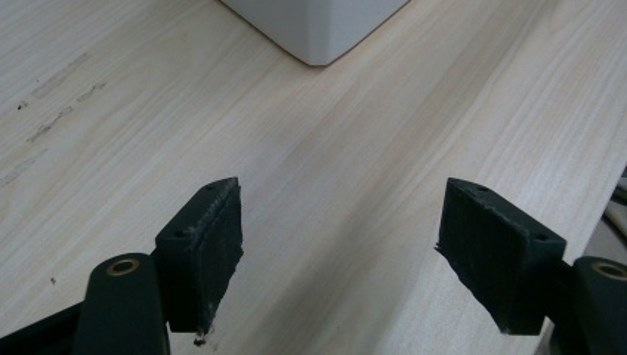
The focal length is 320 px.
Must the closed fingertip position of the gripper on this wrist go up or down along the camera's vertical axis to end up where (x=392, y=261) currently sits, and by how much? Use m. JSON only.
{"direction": "down", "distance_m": 0.034}

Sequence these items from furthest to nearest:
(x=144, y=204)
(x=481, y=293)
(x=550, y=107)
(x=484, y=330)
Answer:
(x=550, y=107), (x=144, y=204), (x=484, y=330), (x=481, y=293)

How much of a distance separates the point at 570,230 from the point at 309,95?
0.499ft

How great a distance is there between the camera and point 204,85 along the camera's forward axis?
190mm

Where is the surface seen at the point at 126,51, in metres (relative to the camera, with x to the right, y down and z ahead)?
(-0.117, -0.079, 0.200)

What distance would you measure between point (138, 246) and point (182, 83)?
0.316 ft

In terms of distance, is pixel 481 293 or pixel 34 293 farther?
pixel 34 293

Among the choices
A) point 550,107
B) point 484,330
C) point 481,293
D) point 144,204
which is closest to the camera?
point 481,293

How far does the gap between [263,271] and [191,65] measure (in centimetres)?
13.1

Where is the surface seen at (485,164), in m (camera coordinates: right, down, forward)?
(0.093, -0.006, 0.171)

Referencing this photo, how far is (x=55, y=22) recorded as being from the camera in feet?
0.69

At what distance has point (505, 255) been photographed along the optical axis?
73 mm

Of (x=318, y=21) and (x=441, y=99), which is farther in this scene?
(x=441, y=99)

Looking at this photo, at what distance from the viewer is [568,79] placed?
7.54 inches

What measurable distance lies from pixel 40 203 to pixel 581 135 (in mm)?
295

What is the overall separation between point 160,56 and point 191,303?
177 millimetres

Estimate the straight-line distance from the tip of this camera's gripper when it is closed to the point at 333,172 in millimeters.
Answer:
57

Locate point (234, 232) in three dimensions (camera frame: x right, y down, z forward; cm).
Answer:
(-2.3, 1.7, 9.5)

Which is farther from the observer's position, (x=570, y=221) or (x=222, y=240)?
(x=570, y=221)

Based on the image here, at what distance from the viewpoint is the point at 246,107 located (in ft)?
0.60

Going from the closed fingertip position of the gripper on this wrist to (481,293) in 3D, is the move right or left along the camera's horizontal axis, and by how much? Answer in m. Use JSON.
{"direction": "right", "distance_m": 0.033}

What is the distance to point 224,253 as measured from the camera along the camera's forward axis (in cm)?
8.6

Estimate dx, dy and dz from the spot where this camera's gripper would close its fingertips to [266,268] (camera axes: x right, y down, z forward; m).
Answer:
(-0.032, 0.037, 0.039)

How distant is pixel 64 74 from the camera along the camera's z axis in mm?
194

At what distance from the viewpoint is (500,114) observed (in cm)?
18.2

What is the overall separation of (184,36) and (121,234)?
0.13 meters

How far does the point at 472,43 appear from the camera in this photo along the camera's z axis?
0.656ft
